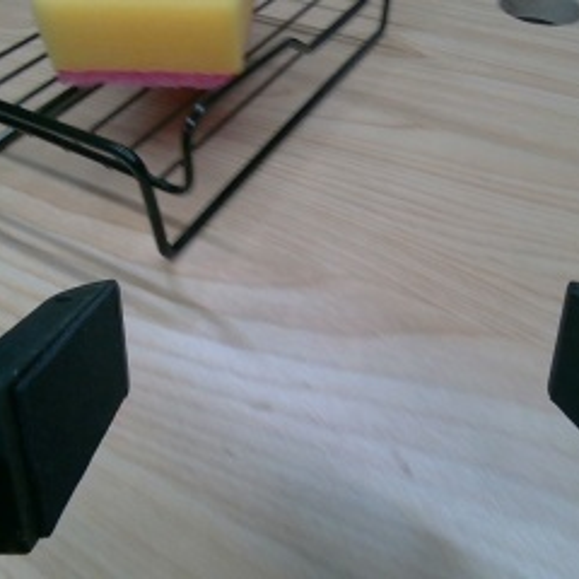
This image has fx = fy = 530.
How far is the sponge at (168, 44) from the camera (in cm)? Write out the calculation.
True size ≈ 7.0 cm
Endpoints: (47, 44), (244, 44)
Size in pixels = 244 − 47 = 197 px
Distance = focal length × true size / size in pixels = 530 × 7.0 / 197 = 18.8 cm
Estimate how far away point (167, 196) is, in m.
0.207
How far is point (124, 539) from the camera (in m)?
0.128
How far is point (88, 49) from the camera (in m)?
0.185
